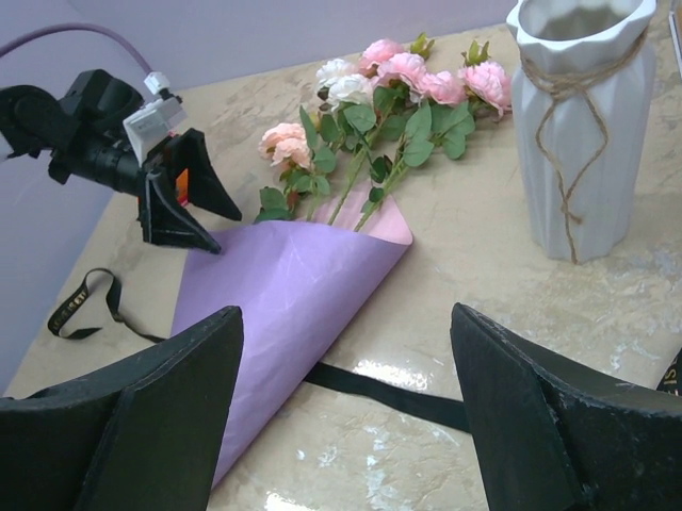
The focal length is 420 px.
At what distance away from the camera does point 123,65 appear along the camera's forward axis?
2.817 ft

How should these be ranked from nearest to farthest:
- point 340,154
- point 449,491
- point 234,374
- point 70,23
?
point 234,374
point 449,491
point 340,154
point 70,23

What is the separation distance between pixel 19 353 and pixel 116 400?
84.5 cm

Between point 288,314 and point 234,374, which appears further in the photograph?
point 288,314

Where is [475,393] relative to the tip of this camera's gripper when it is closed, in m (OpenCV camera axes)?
(0.037, 0.019, -0.031)

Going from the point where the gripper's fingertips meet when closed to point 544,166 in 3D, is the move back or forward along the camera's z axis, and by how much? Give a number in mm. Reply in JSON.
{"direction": "forward", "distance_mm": 138}

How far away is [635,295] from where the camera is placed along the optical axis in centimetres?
35.7

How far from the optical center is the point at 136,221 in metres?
0.743

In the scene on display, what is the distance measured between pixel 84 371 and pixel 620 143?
2.345 feet

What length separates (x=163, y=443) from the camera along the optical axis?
8.5 centimetres

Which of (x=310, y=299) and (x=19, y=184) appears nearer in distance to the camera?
(x=310, y=299)

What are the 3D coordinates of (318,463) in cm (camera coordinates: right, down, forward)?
(-3.1, 19.9, 41.2)

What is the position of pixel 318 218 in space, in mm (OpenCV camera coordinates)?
(-41, -57, 554)

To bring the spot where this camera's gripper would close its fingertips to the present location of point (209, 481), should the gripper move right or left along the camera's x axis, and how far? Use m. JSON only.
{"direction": "left", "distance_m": 0.036}

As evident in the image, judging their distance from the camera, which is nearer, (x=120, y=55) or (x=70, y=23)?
(x=70, y=23)

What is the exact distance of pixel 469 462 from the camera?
0.356 m

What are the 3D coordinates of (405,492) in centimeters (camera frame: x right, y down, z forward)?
(4.9, 20.3, 36.7)

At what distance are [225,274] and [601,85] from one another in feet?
1.339

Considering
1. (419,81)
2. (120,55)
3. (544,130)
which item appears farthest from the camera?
(120,55)

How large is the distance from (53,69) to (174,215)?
0.527 m

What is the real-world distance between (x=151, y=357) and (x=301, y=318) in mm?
331

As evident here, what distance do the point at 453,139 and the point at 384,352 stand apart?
258 mm

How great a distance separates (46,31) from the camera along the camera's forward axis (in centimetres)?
71.7

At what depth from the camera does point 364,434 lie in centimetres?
40.4

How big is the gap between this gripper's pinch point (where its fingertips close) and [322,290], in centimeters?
27.8

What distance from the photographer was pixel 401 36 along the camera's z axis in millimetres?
634

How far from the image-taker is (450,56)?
0.582 metres
